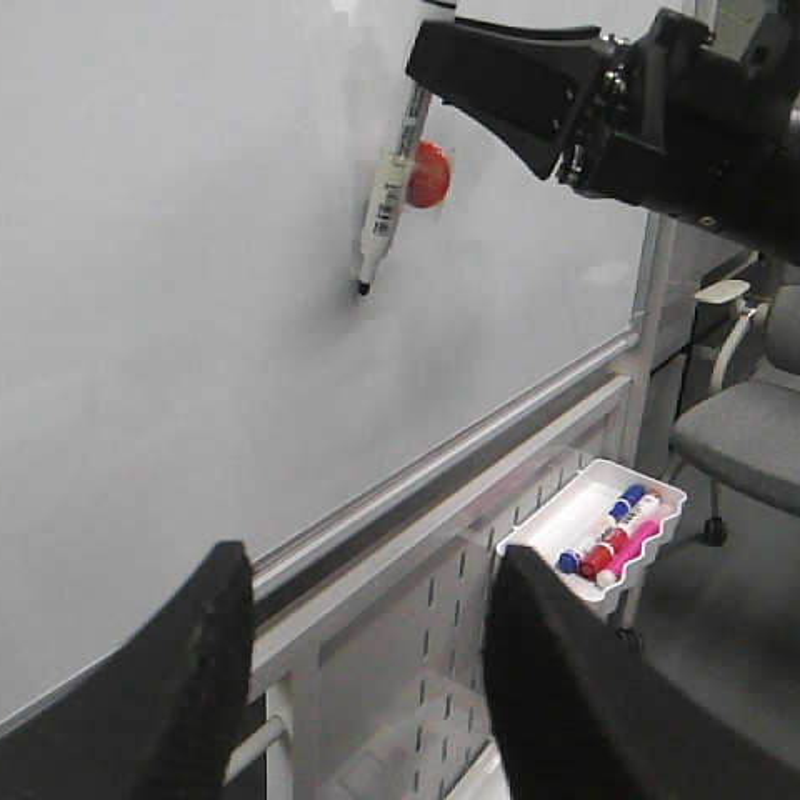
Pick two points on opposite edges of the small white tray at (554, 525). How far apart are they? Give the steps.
Physical span ≈ 9.1 cm
Opposite edges: (554, 499), (652, 561)
Span in pixels = √((652 − 554)² + (561 − 499)²) = 116 px
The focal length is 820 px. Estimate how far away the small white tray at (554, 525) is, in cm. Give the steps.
Distance from the camera = focal length × physical span ÷ span in pixels = 820 × 9.1 ÷ 116 = 64.3 cm
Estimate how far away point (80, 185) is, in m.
0.25
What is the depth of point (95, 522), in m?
0.29
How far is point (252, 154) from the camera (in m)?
0.31
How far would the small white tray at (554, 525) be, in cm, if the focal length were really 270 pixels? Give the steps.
Distance from the camera = focal length × physical span ÷ span in pixels = 270 × 9.1 ÷ 116 = 21.2 cm
